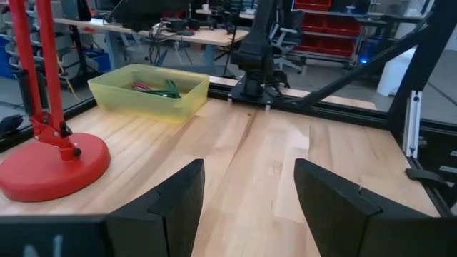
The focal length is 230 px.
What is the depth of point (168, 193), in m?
0.071
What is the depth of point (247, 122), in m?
0.559
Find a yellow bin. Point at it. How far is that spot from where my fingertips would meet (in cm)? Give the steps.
Where the fingertips would meet: at (251, 171), depth: about 11.0 cm
Yellow bin: at (105, 89), depth: about 53.3 cm
Ahead = object depth - fingertip depth = 53.3 - 11.0 = 42.3 cm
Right of the fingertips: about -30.0 cm
Down from the fingertips: about -11.4 cm
Straight-line distance = sqrt(ahead^2 + right^2 + down^2) = sqrt(42.3^2 + (-30.0)^2 + (-11.4)^2) = 53.1 cm
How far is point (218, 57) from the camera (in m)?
2.504
